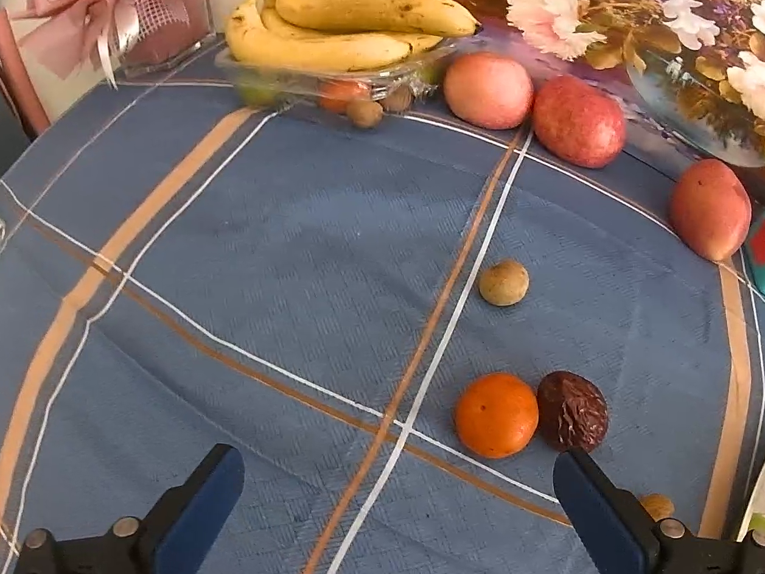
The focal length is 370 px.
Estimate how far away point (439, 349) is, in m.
0.184
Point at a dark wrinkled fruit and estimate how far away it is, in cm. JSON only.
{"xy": [572, 409], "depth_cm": 14.1}
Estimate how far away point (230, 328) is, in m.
0.185
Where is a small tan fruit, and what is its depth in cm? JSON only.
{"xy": [502, 283], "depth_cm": 18.5}
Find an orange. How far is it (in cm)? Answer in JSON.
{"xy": [495, 413], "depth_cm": 14.5}
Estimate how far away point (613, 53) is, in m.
0.205
